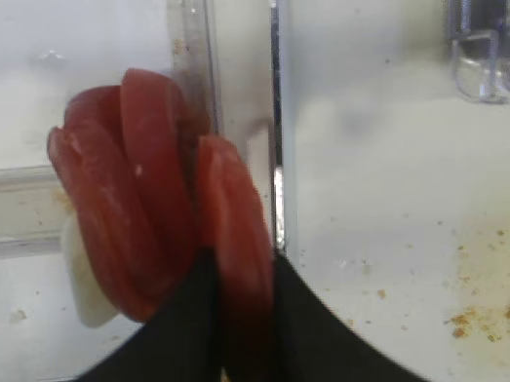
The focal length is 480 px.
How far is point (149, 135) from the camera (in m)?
0.139
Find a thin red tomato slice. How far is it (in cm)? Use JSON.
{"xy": [235, 229], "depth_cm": 10.6}
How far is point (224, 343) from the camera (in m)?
0.104
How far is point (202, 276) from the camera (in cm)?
9.9
